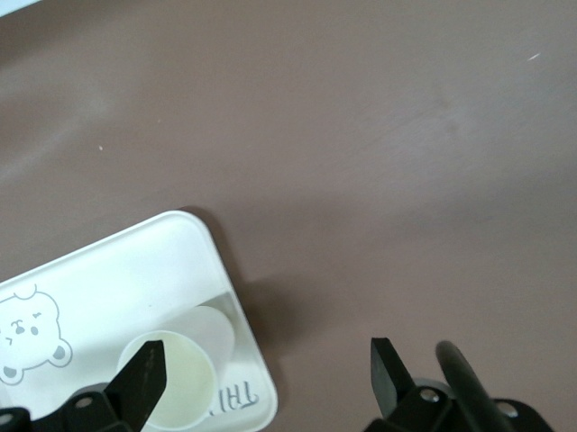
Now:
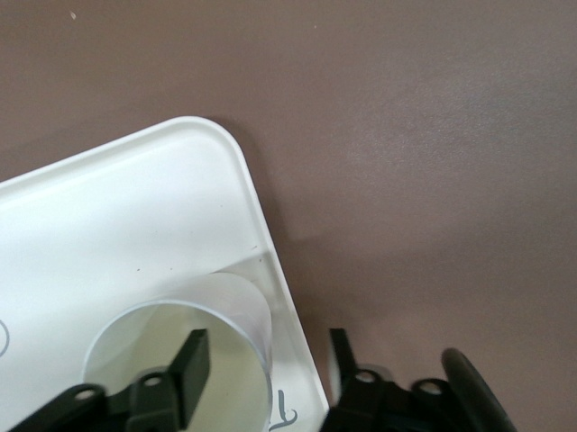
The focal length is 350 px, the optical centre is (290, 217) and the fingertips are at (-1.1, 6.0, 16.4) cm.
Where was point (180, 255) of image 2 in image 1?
[175, 295]
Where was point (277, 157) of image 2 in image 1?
[232, 230]
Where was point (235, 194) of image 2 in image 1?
[206, 256]
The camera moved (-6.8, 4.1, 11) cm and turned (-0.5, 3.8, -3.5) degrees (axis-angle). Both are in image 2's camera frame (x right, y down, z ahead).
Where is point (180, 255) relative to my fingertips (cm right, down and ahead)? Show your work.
Match in image 1: (175, 295)
Lens distortion: small
Without the rotation = (175, 295) rotated by (0.5, -3.8, 3.5) degrees = (144, 286)
Parallax in x = 144 − 180 = -36 px
Pixels from centre = 144 − 290 = -146 px
Depth = (focal length × move right − pixels from centre × move ahead) / parallax = (350 × (-6.8) − (-146) × 11) / (-36) = (-2380 − (-1606)) / (-36) = -774 / (-36) = 21.5 cm
Right of the camera = (x − centre x) × depth / focal length = (180 − 290) × 21.5 / 350 = -6.8 cm
Down from the camera = (y − centre y) × depth / focal length = (255 − 217) × 21.5 / 350 = 2.3 cm
From the fingertips = (right, down, depth) − fingertips = (-6.8, 2.3, 21.5) − (-1.1, 6.0, 16.4) = (-5.7, -3.7, 5.1) cm
Would the fingertips close on that exact spot? no
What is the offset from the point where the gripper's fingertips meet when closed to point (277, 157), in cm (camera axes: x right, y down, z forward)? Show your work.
Match in image 1: (232, 230)
Lens distortion: small
Without the rotation = (232, 230) rotated by (0.5, -3.8, 3.5) degrees = (207, 223)
Parallax in x = 207 − 277 = -70 px
Pixels from centre = 207 − 290 = -83 px
Depth = (focal length × move right − pixels from centre × move ahead) / parallax = (350 × (-6.8) − (-83) × 11) / (-70) = (-2380 − (-913)) / (-70) = -1467 / (-70) = 21.0 cm
Right of the camera = (x − centre x) × depth / focal length = (277 − 290) × 21.0 / 350 = -0.8 cm
Down from the camera = (y − centre y) × depth / focal length = (157 − 217) × 21.0 / 350 = -3.6 cm
From the fingertips = (right, down, depth) − fingertips = (-0.8, -3.6, 21.0) − (-1.1, 6.0, 16.4) = (0.3, -9.6, 4.6) cm
Would the fingertips close on that exact spot? no
